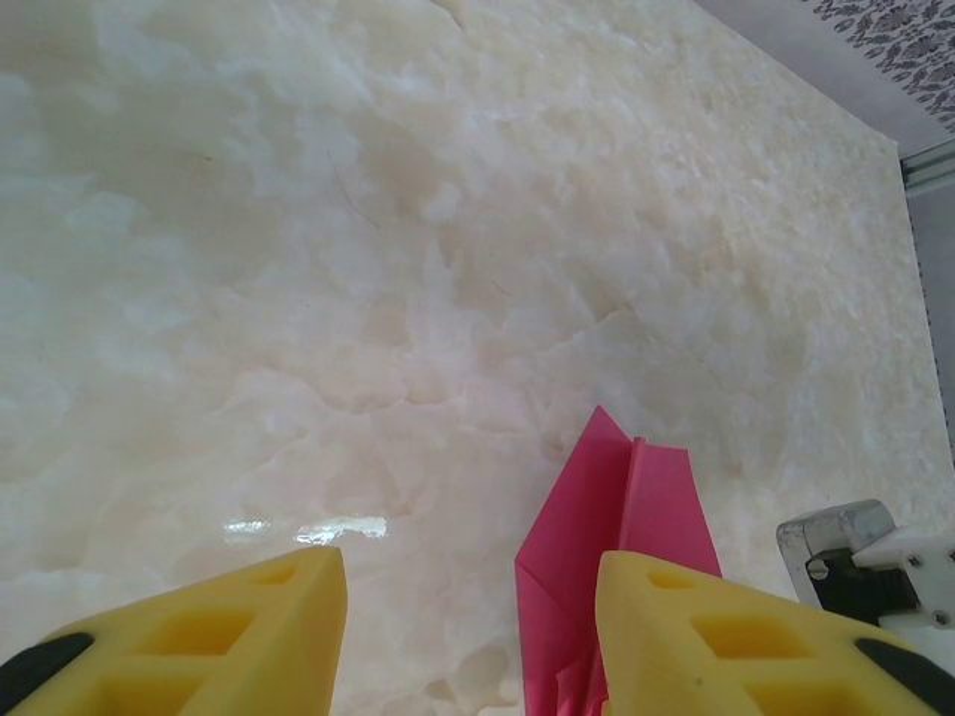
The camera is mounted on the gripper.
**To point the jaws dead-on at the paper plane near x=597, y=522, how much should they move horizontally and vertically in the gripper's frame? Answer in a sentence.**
The sideways and vertical offset from the gripper's axis to the paper plane near x=597, y=522 is 62 millimetres right and 126 millimetres down.

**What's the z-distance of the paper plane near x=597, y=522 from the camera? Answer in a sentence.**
The paper plane near x=597, y=522 sits 290 millimetres from the camera.

